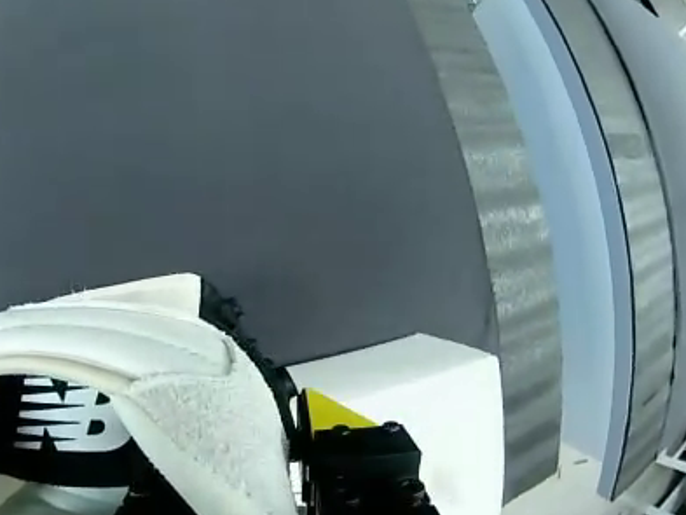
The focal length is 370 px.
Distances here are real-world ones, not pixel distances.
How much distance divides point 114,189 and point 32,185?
111 millimetres

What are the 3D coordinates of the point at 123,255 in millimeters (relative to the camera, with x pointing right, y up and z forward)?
(-220, 1, 325)

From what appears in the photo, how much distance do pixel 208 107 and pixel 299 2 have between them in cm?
19.8

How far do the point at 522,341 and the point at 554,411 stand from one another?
0.145 metres

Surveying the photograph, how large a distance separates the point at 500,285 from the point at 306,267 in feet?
0.799

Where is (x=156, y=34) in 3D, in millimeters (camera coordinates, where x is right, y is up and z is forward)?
(-216, 276, 347)

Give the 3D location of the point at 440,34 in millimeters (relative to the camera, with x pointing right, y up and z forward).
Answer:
(154, 314, 447)

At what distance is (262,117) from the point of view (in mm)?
372

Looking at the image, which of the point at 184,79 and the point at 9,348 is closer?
the point at 9,348

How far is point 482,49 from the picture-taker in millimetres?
465

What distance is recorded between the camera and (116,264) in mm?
322

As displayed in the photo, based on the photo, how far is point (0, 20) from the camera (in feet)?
0.918

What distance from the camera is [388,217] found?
399mm

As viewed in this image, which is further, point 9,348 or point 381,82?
point 381,82

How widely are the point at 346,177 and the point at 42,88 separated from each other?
39.4 centimetres

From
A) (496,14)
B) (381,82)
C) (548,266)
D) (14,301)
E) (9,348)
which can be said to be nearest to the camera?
(9,348)

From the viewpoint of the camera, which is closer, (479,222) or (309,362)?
(309,362)

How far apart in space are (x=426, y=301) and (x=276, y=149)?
0.232 m

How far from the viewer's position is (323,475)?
7.8cm

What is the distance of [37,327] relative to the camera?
62mm

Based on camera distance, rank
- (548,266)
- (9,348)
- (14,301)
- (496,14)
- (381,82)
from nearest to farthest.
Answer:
(9,348)
(14,301)
(381,82)
(548,266)
(496,14)

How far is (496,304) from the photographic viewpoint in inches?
16.88

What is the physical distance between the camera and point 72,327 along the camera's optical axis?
0.218 ft
